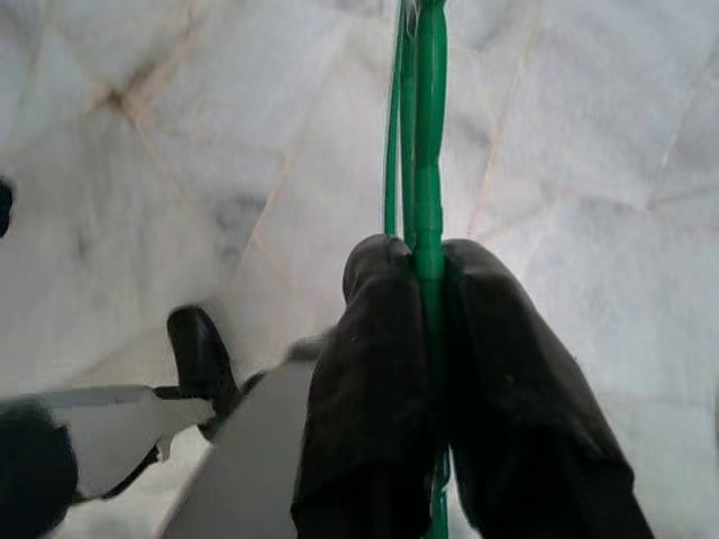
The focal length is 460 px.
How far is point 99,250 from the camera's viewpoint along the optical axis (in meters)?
0.661

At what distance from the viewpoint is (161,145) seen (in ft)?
2.158

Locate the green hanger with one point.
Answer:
[428, 135]

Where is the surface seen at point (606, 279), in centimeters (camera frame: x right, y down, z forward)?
(36.6, 2.0, 67.5)

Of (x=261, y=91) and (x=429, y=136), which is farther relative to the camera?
(x=261, y=91)

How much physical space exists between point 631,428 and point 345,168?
0.584 meters

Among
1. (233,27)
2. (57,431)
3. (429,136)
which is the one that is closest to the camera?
(429,136)

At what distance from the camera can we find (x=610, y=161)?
669 millimetres

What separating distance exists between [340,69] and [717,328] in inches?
27.02

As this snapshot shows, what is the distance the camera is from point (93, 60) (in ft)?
2.139

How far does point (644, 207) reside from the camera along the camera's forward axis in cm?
67.5

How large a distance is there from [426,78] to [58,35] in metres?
0.786

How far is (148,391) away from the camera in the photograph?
42.5 centimetres

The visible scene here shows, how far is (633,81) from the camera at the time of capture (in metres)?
0.663

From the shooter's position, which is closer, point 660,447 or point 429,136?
point 429,136

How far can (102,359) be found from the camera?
669 mm

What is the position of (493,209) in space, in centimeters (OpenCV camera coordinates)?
(19.7, -8.4, 67.4)

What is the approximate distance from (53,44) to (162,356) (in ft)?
1.574
